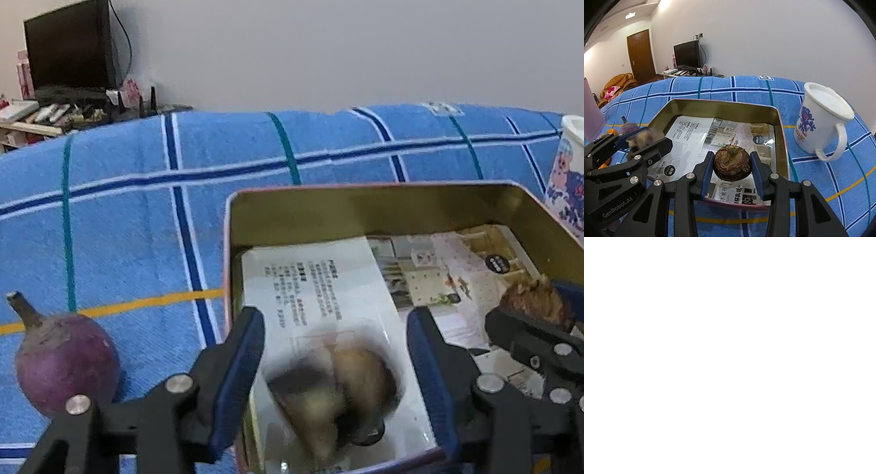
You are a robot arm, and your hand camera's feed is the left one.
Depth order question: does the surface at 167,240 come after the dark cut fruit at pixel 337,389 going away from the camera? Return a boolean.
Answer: True
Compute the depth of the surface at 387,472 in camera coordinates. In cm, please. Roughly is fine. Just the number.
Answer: 9
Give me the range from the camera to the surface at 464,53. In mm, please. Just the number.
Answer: 909
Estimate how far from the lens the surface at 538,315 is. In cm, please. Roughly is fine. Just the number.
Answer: 13
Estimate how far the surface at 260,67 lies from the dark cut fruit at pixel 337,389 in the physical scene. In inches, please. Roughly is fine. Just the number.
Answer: 51
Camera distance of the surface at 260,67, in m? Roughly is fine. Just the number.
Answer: 1.21
